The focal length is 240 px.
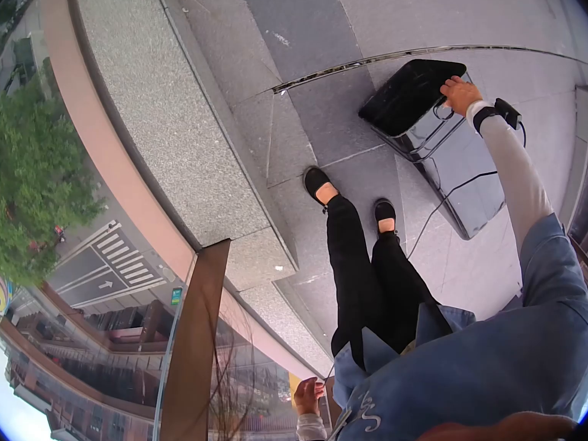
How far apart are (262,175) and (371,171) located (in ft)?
1.309

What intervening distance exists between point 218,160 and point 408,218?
830 mm

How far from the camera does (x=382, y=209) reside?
902 millimetres

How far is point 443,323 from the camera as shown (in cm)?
38.4

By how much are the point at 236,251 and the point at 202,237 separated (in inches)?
4.79

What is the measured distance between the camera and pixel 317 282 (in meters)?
1.128

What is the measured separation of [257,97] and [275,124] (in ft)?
0.370

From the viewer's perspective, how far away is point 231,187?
632 mm

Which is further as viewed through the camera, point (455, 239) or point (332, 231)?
point (455, 239)

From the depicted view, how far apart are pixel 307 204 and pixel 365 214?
0.243 metres

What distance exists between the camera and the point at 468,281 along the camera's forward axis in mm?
1425

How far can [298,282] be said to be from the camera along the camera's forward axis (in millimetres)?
1108

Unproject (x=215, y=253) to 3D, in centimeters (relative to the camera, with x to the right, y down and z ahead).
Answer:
(-23.9, 10.2, 68.2)

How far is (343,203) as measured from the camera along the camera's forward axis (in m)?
0.791

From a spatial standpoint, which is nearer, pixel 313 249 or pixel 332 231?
pixel 332 231

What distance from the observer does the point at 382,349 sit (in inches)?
15.21

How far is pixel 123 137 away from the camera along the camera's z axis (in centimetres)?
49.4

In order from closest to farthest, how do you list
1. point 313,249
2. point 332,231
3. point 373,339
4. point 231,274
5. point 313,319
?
point 373,339 < point 332,231 < point 231,274 < point 313,249 < point 313,319

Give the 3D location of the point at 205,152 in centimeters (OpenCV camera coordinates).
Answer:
(-23.2, -17.9, 56.6)

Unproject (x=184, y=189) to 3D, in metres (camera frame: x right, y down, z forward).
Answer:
(-0.309, -0.087, 0.611)

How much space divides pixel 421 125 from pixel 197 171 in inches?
22.94

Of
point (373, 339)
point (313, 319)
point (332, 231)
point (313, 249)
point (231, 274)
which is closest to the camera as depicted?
point (373, 339)
